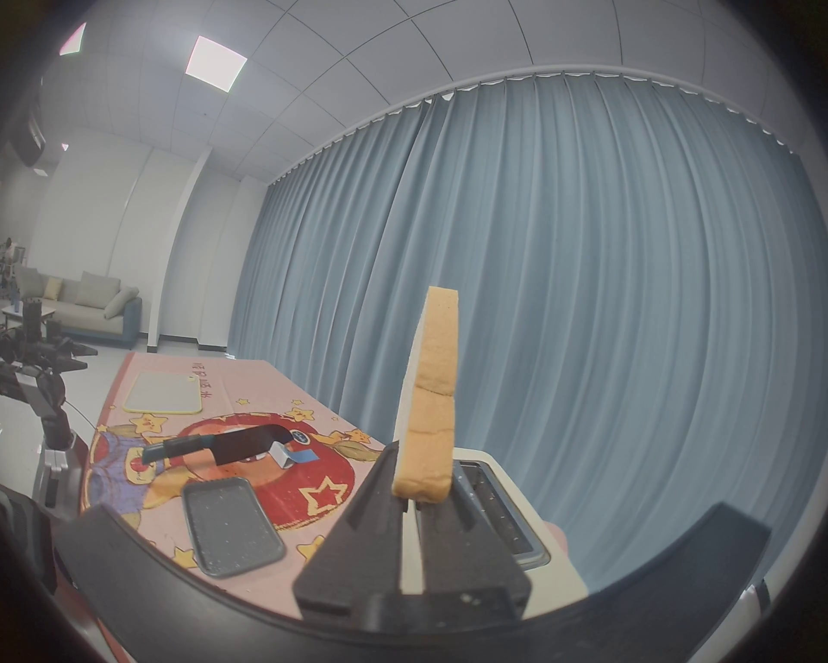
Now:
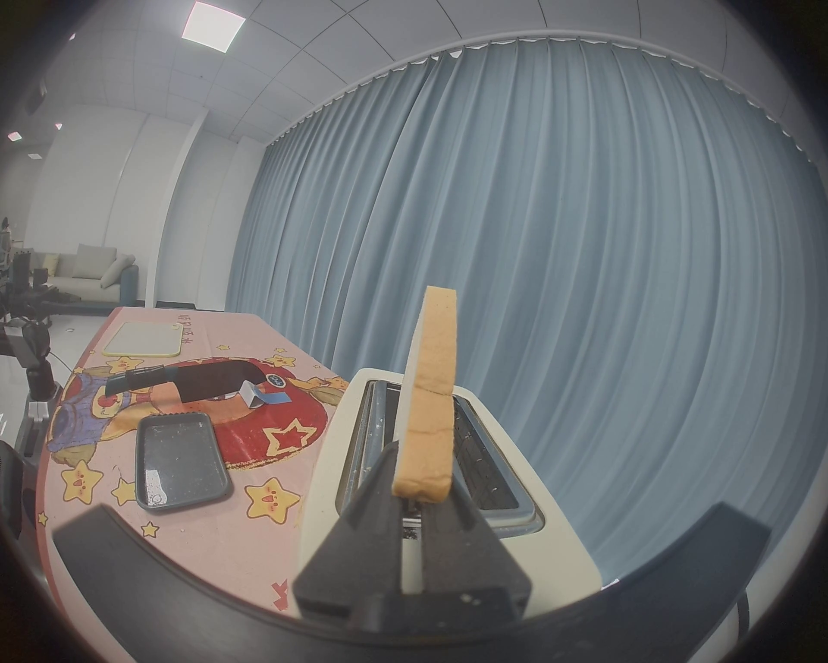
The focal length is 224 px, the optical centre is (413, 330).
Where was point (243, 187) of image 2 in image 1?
[247, 224]
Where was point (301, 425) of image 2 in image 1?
[332, 483]
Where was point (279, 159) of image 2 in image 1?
[281, 199]
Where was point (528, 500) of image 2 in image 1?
[538, 543]
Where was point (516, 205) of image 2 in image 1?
[513, 251]
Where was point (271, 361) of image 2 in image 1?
[291, 415]
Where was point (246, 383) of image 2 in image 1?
[276, 444]
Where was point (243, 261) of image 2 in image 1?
[246, 298]
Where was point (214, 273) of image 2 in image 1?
[218, 309]
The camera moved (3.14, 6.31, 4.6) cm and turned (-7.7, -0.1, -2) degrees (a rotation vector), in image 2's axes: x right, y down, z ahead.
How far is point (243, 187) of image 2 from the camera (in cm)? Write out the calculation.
Match in image 1: (247, 224)
Lens distortion: too large to triangulate
Depth ≈ 258.8 cm
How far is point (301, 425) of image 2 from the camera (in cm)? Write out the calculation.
Match in image 1: (332, 483)
Lens distortion: too large to triangulate
Depth ≈ 32.4 cm
